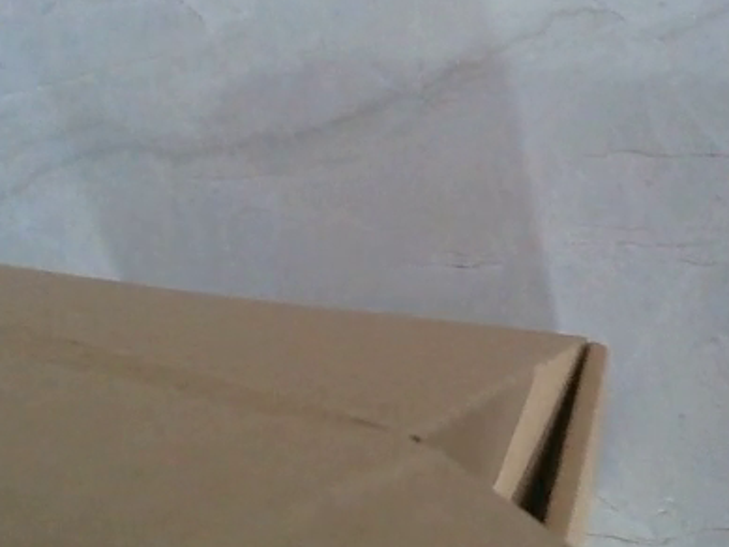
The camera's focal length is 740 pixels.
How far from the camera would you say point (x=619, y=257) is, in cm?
It's roughly 22.4 cm from the lens.

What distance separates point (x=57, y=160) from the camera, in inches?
It's 13.4 in away.

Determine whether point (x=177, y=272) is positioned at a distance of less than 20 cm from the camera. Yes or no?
No

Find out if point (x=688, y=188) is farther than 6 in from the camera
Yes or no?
Yes

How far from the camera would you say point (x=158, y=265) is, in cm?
Maybe 29.5 cm.

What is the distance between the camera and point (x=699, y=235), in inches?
It's roughly 8.5 in from the lens.

